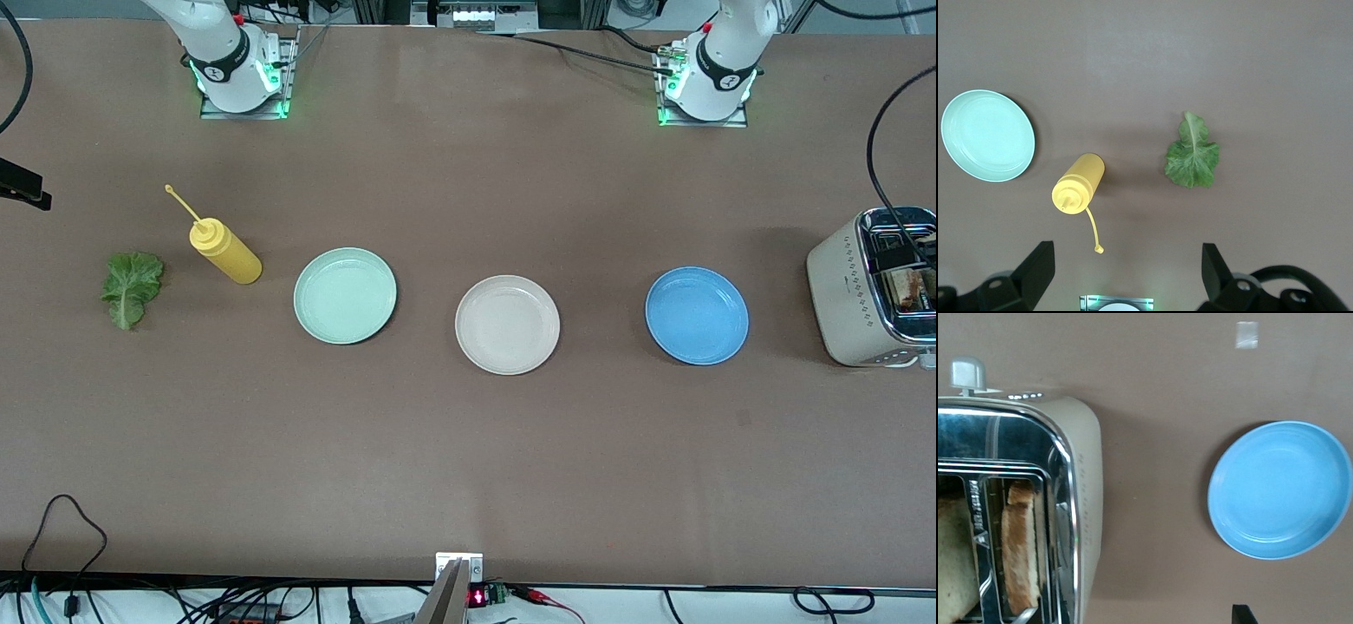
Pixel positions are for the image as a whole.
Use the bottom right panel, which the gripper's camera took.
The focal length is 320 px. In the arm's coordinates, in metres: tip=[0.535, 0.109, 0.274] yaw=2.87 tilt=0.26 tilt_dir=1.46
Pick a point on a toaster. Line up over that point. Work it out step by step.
Toaster: pixel (1079, 531)
Spot straight below the gripper: (1142, 467)
Gap right in the picture ~ -0.053 m
Gap up in the picture ~ -0.004 m
Picture right, in the arm's axes = (cos(yaw), sin(yaw)) = (cos(2.87), sin(2.87)) = (-0.963, 0.268)
Picture up, in the arm's axes = (-sin(yaw), cos(yaw)) = (-0.268, -0.963)
Move = gap right * picture right + gap up * picture up = -0.053 * (-0.963, 0.268) + (-0.004) * (-0.268, -0.963) = (0.052, -0.010) m
Goal = tip + move = (0.535, 0.109) + (0.052, -0.010) = (0.587, 0.099) m
Distance to move = sqrt(0.052**2 + (-0.010)**2) = 0.053 m
Lined up already (within 0.02 m)? 0.053 >= 0.02, so no
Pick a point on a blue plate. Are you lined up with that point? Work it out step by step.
Blue plate: pixel (1280, 489)
Spot straight below the gripper: (1142, 467)
Gap right in the picture ~ 0.191 m
Gap up in the picture ~ -0.036 m
Picture right, in the arm's axes = (cos(yaw), sin(yaw)) = (cos(2.87), sin(2.87)) = (-0.963, 0.268)
Picture up, in the arm's axes = (-sin(yaw), cos(yaw)) = (-0.268, -0.963)
Move = gap right * picture right + gap up * picture up = 0.191 * (-0.963, 0.268) + (-0.036) * (-0.268, -0.963) = (-0.174, 0.086) m
Goal = tip + move = (0.535, 0.109) + (-0.174, 0.086) = (0.361, 0.195) m
Distance to move = sqrt((-0.174)**2 + 0.086**2) = 0.194 m
Lined up (within 0.02 m)? 0.194 >= 0.02, so no
